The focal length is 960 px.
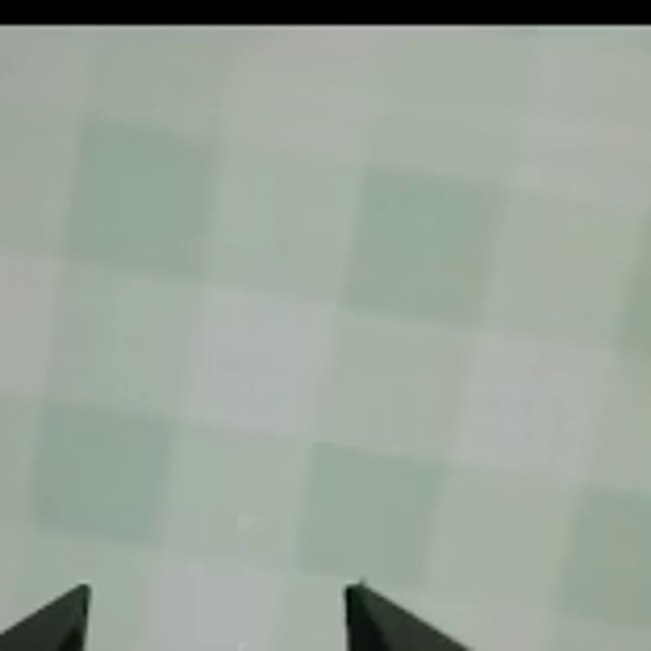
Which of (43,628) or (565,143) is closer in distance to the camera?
(43,628)

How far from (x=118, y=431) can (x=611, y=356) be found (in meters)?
0.147

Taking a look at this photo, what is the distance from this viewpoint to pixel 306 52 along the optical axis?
27.4 cm

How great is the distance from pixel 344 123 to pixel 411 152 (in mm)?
21

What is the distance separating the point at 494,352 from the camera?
0.289m

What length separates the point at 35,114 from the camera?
26.7 cm

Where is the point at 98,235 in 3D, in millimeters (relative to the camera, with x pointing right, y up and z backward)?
(-65, 26, -273)

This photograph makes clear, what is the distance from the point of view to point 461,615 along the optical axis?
0.297 meters

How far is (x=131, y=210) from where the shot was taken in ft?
0.895

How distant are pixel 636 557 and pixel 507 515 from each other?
42 mm

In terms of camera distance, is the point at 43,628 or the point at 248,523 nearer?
the point at 43,628

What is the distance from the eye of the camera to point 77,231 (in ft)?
0.892

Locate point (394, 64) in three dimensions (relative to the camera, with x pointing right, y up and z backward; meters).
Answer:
(0.018, 0.071, -0.277)

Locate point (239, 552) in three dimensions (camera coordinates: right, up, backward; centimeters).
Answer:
(-2.6, -6.9, -28.7)

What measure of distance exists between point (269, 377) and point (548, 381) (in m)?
0.082

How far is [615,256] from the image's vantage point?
0.290 meters

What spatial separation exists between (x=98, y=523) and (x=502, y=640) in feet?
0.430

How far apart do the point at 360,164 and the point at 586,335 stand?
83mm

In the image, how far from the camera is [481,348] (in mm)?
289

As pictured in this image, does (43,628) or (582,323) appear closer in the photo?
(43,628)

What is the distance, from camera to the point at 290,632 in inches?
11.46
